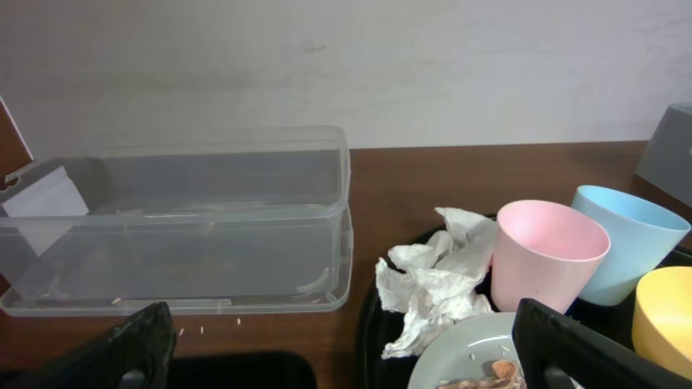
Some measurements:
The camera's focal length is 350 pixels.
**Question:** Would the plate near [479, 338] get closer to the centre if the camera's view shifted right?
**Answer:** yes

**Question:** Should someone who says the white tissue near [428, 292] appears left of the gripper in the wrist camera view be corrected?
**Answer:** yes

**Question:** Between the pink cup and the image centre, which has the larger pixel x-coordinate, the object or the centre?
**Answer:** the object

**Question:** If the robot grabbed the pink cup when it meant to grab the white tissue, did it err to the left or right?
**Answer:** right

